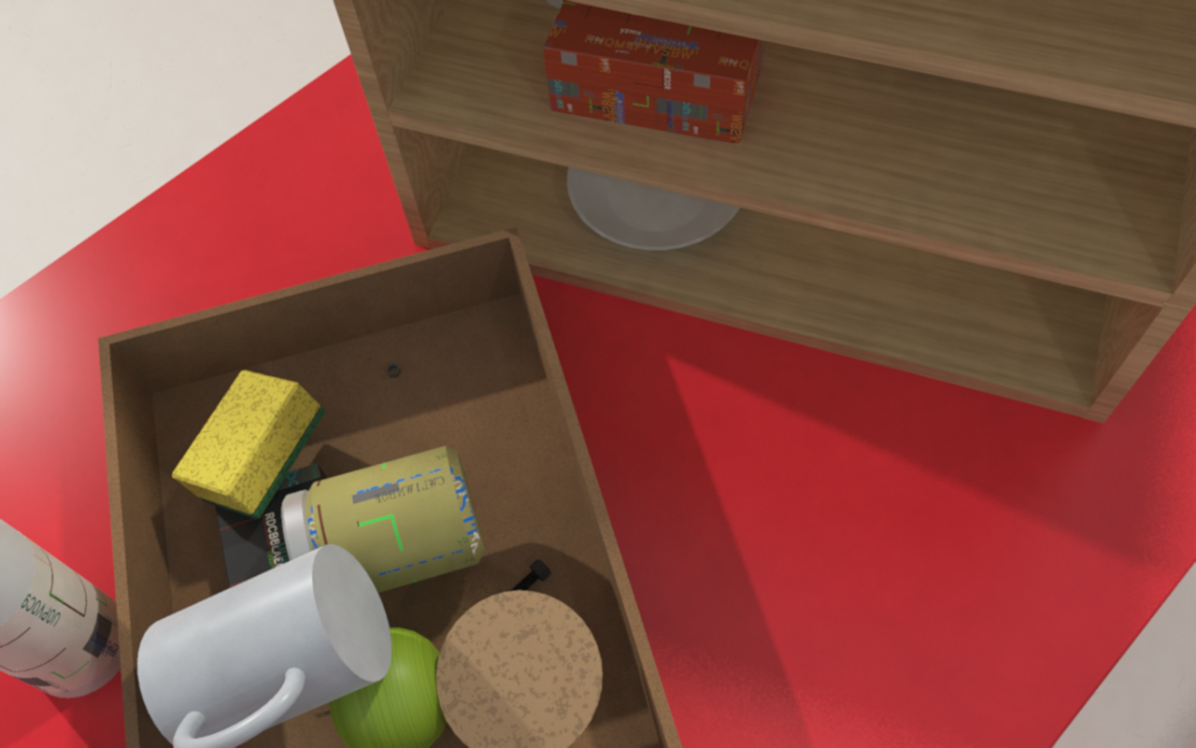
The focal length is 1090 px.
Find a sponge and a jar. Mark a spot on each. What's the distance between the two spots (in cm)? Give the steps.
Sponge: at (249, 443), depth ≈ 70.3 cm
Jar: at (391, 518), depth ≈ 64.9 cm
Gap across the image ≈ 11.0 cm
Depth gap = 70.3 − 64.9 = 5.4 cm
Straight-line distance = √(gap across the image² + depth gap²) = √(11.0² + 5.4²) = 12.3 cm
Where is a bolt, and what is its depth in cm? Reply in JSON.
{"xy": [533, 576], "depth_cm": 72.0}
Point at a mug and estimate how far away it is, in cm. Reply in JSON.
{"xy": [264, 651], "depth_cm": 57.0}
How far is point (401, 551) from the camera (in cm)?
65.1
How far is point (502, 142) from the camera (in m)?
0.72
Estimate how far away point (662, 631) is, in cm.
70.9
